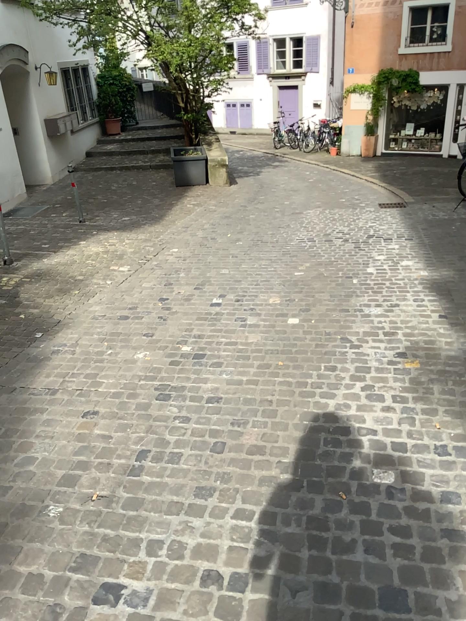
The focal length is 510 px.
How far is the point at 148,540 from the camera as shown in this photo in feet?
6.38

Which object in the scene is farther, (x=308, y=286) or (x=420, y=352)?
(x=308, y=286)

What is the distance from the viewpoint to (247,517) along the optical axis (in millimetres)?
2023

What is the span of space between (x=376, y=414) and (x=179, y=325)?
68.0 inches

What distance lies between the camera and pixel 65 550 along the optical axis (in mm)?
1923

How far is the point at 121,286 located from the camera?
473cm

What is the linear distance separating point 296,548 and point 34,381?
201 cm

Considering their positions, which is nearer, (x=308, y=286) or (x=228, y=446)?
(x=228, y=446)

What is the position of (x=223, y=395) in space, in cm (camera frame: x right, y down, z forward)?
(-5, 51, 288)

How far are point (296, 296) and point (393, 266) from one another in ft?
3.88

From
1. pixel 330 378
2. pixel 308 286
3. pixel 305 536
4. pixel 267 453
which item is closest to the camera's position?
pixel 305 536

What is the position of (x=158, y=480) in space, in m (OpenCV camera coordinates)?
(-0.33, 0.78, 2.26)

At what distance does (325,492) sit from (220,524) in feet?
1.48

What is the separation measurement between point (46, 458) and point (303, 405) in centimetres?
131

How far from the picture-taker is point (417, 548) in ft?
6.00

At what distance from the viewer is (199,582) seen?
1755 mm

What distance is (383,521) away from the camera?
196cm

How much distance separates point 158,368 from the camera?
3.23 metres

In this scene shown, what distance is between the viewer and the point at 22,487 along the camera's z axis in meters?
2.27

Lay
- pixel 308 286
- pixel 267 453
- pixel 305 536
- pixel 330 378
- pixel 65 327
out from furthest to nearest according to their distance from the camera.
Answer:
1. pixel 308 286
2. pixel 65 327
3. pixel 330 378
4. pixel 267 453
5. pixel 305 536

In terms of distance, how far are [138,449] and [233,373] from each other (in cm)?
83

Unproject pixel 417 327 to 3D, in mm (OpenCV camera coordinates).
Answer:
(1279, 164, 3547)

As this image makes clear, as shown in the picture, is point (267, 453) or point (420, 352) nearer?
point (267, 453)
